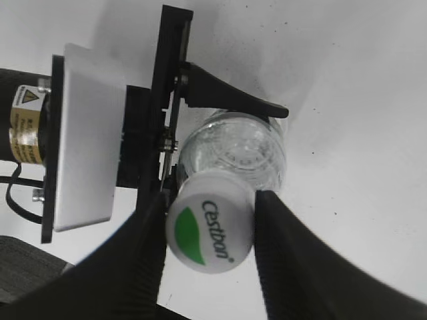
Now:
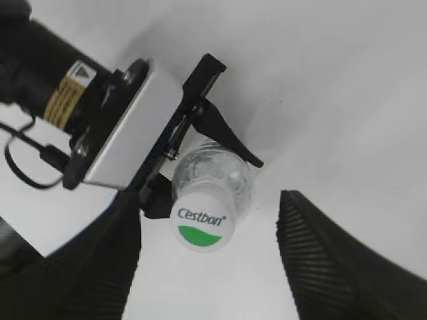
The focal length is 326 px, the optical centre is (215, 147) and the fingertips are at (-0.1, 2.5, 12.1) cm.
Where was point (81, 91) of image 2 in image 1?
[36, 116]
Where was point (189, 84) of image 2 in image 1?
[160, 51]
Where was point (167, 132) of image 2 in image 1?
[152, 122]
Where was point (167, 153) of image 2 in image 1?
[163, 147]
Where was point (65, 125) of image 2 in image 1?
[41, 159]
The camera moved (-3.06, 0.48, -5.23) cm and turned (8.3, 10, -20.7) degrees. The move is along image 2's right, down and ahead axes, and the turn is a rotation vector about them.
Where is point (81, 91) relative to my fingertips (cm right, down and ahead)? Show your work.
Same point in image 1: (36, 116)
Lens distortion: small
Without the rotation = (36, 116) rotated by (-8.3, -10, 20.7) degrees = (-24, 83)
Parallax in x = -24 - 81 = -105 px
Pixels from centre = -24 - 215 = -239 px
Depth = (focal length · move right - pixels from centre · move ahead) / parallax = (326 · (-3.06) - (-239) · (-5.23)) / (-105) = (-997.56 - 1249.97) / (-105) = -2247.53 / (-105) = 21.4 cm
Right of the camera = (x - centre x) · depth / focal length = (81 - 215) · 21.4 / 326 = -8.8 cm
Down from the camera = (y - centre y) · depth / focal length = (91 - 147) · 21.4 / 326 = -3.7 cm
From the fingertips = (right, down, depth) - fingertips = (-8.8, -3.7, 21.4) - (-0.1, 2.5, 12.1) = (-8.7, -6.2, 9.3) cm
Would closing now pinch that exact spot? no
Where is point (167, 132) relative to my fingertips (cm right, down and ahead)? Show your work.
Same point in image 1: (152, 122)
Lens distortion: small
Without the rotation = (152, 122) rotated by (-8.3, -10, 20.7) degrees = (97, 136)
Parallax in x = 97 - 167 = -70 px
Pixels from centre = 97 - 215 = -118 px
Depth = (focal length · move right - pixels from centre · move ahead) / parallax = (326 · (-3.06) - (-118) · (-5.23)) / (-70) = (-997.56 - 617.14) / (-70) = -1614.7 / (-70) = 23.1 cm
Right of the camera = (x - centre x) · depth / focal length = (167 - 215) · 23.1 / 326 = -3.4 cm
Down from the camera = (y - centre y) · depth / focal length = (132 - 147) · 23.1 / 326 = -1.1 cm
From the fingertips = (right, down, depth) - fingertips = (-3.4, -1.1, 23.1) - (-0.1, 2.5, 12.1) = (-3.3, -3.6, 11.0) cm
Would closing now pinch that exact spot? no
